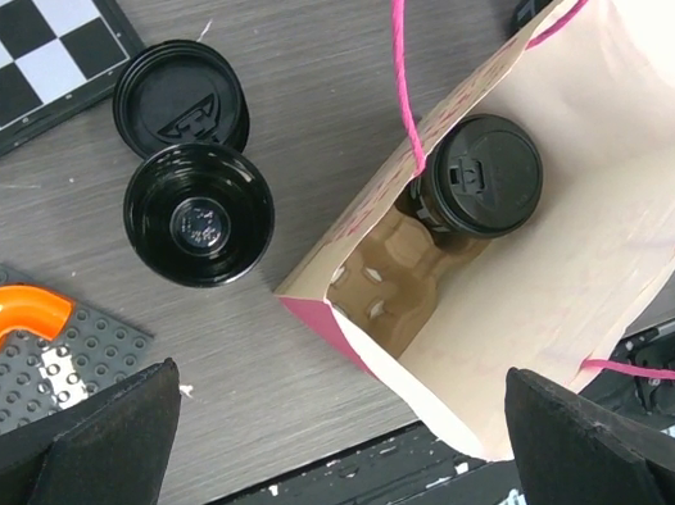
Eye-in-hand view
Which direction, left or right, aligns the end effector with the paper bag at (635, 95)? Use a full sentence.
To bring the tool in line with the paper bag at (635, 95), nudge it right.
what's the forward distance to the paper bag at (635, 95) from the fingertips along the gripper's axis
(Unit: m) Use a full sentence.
Measured along the approach axis, the fingertips are short of the paper bag at (635, 95) by 0.205 meters.
